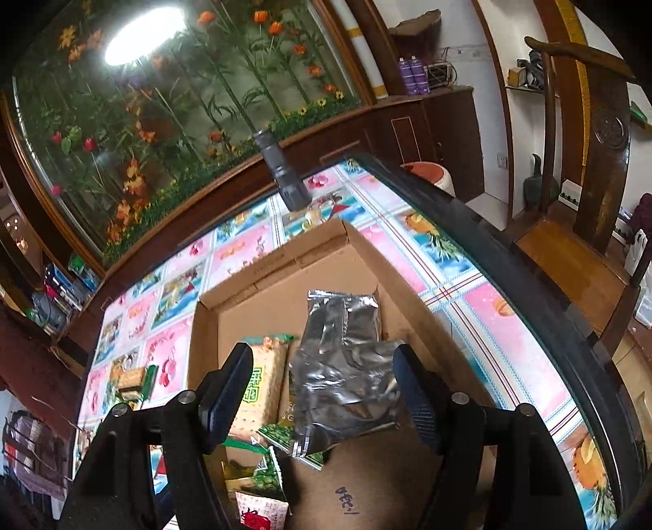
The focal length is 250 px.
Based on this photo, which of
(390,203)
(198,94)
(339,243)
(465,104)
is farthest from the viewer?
(465,104)

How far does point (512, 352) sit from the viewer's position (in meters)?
0.141

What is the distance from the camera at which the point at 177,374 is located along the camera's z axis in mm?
265

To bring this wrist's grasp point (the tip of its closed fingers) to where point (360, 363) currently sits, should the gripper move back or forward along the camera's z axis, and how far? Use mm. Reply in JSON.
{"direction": "forward", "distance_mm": 22}

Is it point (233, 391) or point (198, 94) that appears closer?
point (233, 391)

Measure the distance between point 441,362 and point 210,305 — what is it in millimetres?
264

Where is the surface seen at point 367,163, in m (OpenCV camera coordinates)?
(0.087, -0.225, 0.434)

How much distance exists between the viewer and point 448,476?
0.043 meters

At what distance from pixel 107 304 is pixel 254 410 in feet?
5.181

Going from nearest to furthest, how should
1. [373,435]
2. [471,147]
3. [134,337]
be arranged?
[373,435] < [134,337] < [471,147]

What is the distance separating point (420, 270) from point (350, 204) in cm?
18.0

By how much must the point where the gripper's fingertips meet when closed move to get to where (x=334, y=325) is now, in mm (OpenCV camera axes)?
(9, -3, 63)

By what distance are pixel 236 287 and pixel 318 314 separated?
0.133 metres

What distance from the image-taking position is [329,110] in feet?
3.391

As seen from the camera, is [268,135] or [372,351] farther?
[268,135]

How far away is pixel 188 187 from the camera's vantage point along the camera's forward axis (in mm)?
1082

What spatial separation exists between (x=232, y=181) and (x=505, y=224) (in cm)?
147.9

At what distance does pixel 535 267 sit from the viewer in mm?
172

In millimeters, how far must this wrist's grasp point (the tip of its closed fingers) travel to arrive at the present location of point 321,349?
49

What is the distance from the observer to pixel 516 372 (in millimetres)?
131

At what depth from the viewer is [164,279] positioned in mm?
475

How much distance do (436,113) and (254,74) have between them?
92.0 cm

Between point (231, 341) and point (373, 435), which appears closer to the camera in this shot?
point (373, 435)

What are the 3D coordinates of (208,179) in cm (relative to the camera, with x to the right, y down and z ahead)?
(-56.8, -50.7, 108.3)

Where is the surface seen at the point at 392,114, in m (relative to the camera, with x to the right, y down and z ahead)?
(0.355, -0.839, 1.019)

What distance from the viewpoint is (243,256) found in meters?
0.389

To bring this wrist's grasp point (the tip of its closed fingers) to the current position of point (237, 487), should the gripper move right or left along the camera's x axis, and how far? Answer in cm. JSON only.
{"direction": "left", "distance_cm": 5.9}
